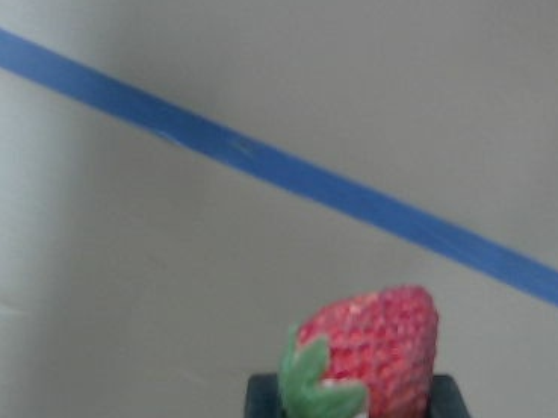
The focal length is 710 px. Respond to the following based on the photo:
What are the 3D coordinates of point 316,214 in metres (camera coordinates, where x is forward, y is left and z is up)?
(0.205, -0.011, -0.002)

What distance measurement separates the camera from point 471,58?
0.191 meters

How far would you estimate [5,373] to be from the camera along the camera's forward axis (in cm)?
22.3

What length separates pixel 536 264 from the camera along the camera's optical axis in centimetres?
20.6

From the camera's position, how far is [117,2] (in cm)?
19.1

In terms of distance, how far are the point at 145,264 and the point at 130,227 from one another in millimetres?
12

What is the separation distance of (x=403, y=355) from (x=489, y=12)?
100 mm

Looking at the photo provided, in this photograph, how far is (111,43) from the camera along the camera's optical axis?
19.4 centimetres

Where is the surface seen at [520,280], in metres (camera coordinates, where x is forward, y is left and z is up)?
(0.207, -0.072, -0.021)

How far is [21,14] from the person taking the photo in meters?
0.193

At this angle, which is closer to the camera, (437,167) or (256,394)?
(256,394)

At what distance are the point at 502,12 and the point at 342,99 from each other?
1.87 inches

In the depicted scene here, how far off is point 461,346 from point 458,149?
61 mm

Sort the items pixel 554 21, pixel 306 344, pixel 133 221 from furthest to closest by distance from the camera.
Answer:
pixel 133 221, pixel 554 21, pixel 306 344

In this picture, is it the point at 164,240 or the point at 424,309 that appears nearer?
the point at 424,309

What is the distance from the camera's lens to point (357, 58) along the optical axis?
0.192 metres

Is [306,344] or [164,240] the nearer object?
[306,344]

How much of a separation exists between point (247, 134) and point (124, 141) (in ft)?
0.113

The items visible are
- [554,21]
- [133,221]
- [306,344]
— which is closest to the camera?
[306,344]

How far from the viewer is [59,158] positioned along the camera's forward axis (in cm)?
20.3

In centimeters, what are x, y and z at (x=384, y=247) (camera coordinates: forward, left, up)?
(20.6, -3.1, -1.1)

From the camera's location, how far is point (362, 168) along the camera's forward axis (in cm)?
20.0

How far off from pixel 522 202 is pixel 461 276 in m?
0.028
